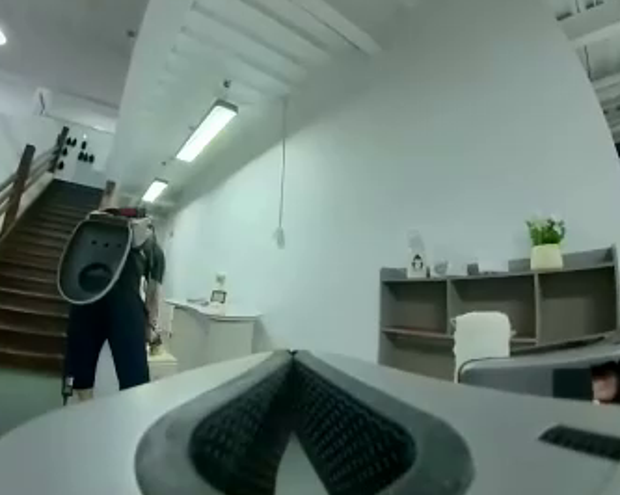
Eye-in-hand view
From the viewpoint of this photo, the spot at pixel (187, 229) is 12 ft away.
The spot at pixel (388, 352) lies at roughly 4 ft from the camera.
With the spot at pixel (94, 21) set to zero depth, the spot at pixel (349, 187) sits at -1 ft.
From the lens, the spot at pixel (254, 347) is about 7 ft away.
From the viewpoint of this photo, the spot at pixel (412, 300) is 4 ft away.
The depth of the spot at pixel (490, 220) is 3 ft.
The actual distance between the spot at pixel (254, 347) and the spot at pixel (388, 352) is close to 4 ft.
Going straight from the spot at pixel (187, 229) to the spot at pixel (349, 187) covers 9 ft.
